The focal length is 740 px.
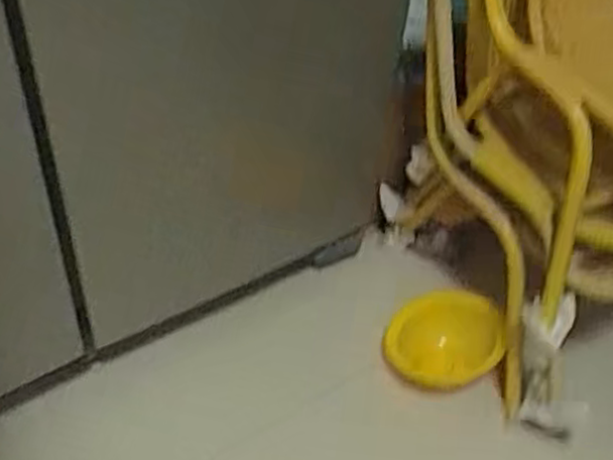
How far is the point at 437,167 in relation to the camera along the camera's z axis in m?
1.116

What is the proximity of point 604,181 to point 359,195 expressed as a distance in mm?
397

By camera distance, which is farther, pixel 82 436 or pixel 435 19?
pixel 82 436

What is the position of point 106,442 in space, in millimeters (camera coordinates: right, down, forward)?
(-313, 333, 1169)

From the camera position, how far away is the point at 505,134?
42.85 inches

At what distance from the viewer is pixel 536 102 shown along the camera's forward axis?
3.312 ft

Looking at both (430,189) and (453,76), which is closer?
(453,76)

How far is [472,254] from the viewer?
1310mm

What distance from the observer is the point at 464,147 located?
3.368ft

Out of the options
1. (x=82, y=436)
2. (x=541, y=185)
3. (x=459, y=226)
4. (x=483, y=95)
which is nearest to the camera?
(x=541, y=185)

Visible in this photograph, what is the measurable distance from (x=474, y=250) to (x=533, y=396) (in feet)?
0.996

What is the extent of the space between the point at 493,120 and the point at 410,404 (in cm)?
45.6

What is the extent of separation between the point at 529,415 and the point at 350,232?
1.288 ft

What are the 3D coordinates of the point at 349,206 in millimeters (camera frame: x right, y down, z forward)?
(69, -38, 1201)

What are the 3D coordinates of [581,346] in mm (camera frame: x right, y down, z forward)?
(494, 209, 1333)

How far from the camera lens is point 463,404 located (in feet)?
3.744

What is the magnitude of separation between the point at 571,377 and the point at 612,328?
0.381 ft

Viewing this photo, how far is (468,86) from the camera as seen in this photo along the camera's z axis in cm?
106.3

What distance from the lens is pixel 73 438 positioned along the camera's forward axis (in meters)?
1.162

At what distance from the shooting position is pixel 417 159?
1152 mm

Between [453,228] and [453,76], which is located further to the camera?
[453,228]

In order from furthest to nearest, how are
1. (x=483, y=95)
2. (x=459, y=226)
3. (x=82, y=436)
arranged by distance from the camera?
(x=459, y=226), (x=82, y=436), (x=483, y=95)

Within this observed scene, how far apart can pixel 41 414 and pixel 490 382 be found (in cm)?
69.2
